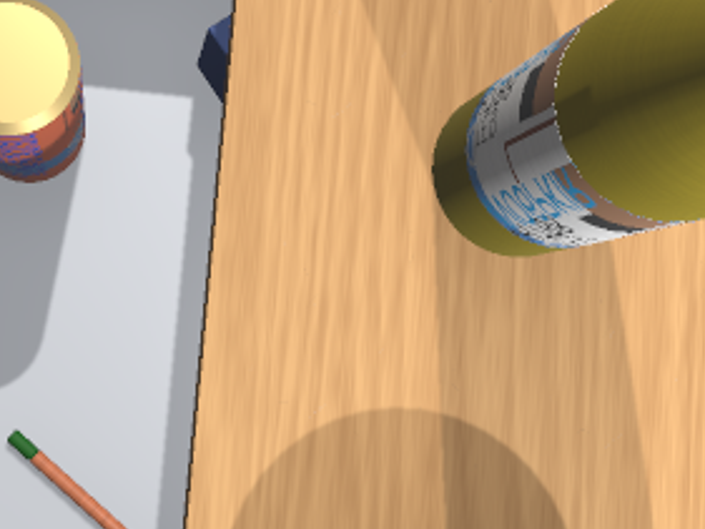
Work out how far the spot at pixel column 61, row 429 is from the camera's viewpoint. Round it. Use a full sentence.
From the viewpoint of this photo, the spot at pixel column 61, row 429 is 55 cm away.
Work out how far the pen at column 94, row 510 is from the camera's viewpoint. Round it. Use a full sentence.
From the viewpoint of this photo, the pen at column 94, row 510 is 54 cm away.
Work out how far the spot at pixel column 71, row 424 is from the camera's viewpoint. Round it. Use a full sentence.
From the viewpoint of this photo, the spot at pixel column 71, row 424 is 55 cm away.
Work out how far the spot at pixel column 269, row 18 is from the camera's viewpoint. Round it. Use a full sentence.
From the viewpoint of this photo, the spot at pixel column 269, row 18 is 42 cm away.
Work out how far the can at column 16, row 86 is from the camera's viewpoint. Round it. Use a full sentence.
From the viewpoint of this photo, the can at column 16, row 86 is 42 cm away.
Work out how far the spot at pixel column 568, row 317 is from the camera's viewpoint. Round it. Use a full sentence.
From the viewpoint of this photo, the spot at pixel column 568, row 317 is 43 cm away.
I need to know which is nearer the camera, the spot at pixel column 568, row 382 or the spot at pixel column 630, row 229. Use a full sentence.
Of the two, the spot at pixel column 568, row 382 and the spot at pixel column 630, row 229, the one nearest the camera is the spot at pixel column 630, row 229.
